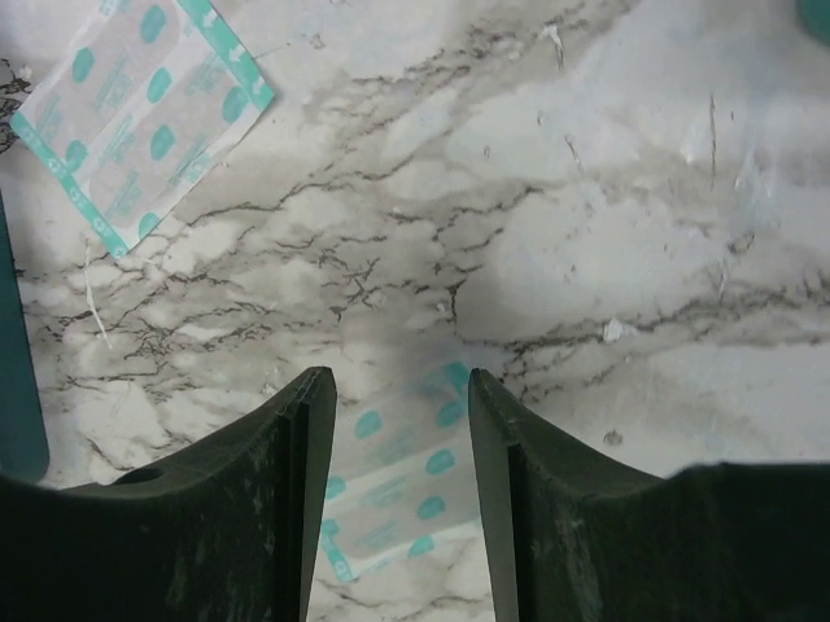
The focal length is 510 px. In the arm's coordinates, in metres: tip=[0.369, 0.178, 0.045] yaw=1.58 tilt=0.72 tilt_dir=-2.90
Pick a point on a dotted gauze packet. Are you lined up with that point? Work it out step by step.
Dotted gauze packet: at (157, 90)
Where the gripper would land if lowered vertically: (419, 356)
Error right in the picture ≈ -0.089 m
Error up in the picture ≈ 0.093 m
Picture right, in the arm's axes = (cos(yaw), sin(yaw)) = (cos(1.58), sin(1.58)) = (-0.009, 1.000)
Picture up, in the arm's axes = (-sin(yaw), cos(yaw)) = (-1.000, -0.009)
Move = error right × picture right + error up × picture up = -0.089 × (-0.009, 1.000) + 0.093 × (-1.000, -0.009) = (-0.092, -0.090) m
Goal = tip + move = (0.369, 0.178) + (-0.092, -0.090) = (0.277, 0.088) m
Distance to move = √((-0.092)² + (-0.090)²) = 0.129 m
Lined up (within 0.02 m)? 0.129 ≥ 0.02, so no
